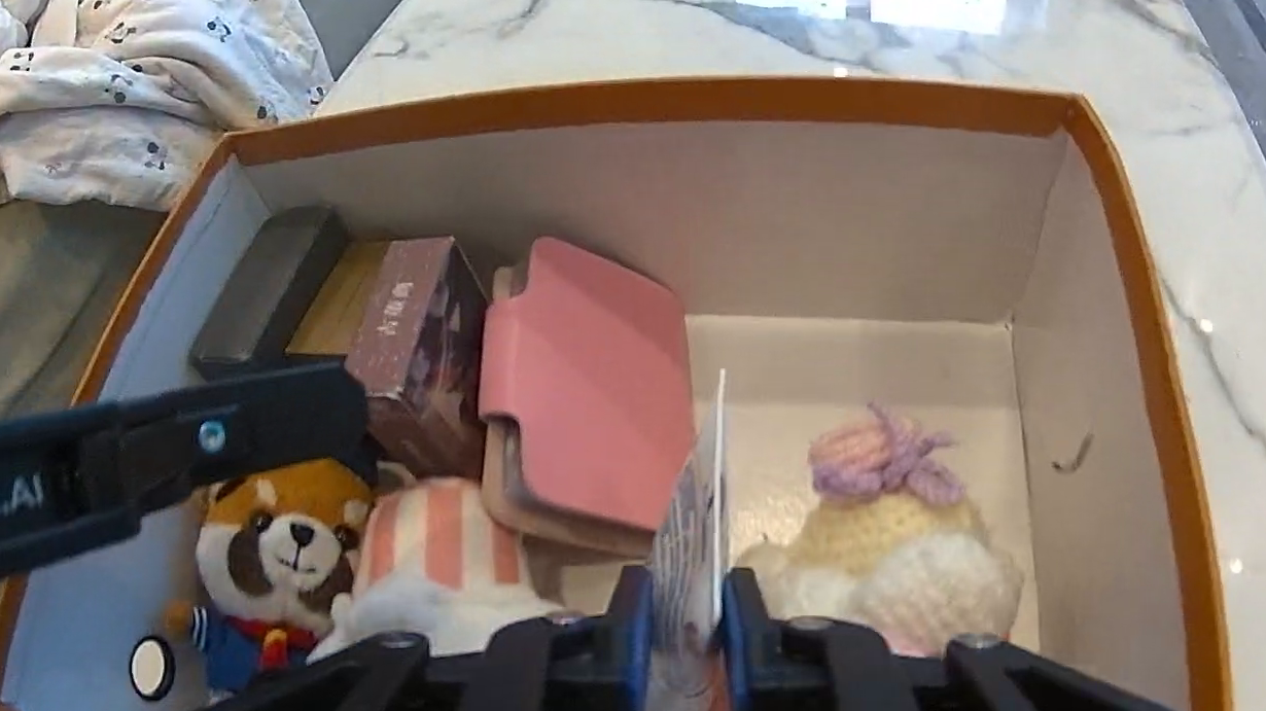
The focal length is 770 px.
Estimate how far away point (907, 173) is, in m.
0.224
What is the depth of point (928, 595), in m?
0.161
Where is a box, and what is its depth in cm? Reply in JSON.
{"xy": [413, 357], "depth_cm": 20.3}
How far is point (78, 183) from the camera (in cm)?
52.8
